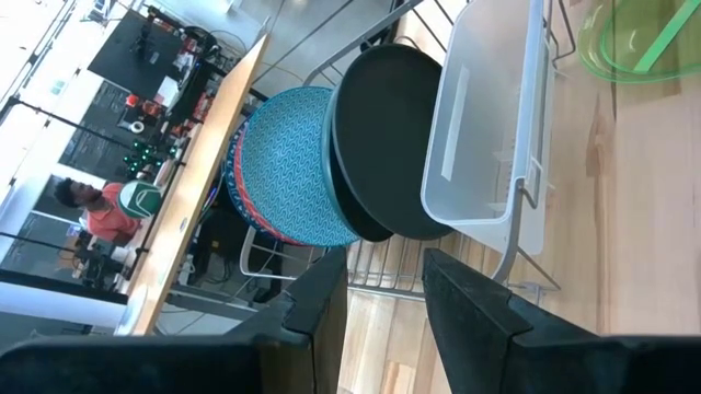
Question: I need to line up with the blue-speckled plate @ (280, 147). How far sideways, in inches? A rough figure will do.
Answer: 4 in left

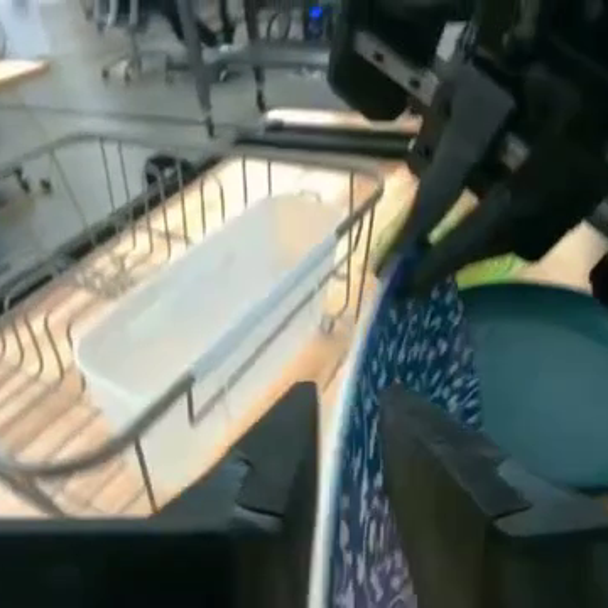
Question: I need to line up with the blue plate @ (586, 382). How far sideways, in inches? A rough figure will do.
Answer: 8 in right

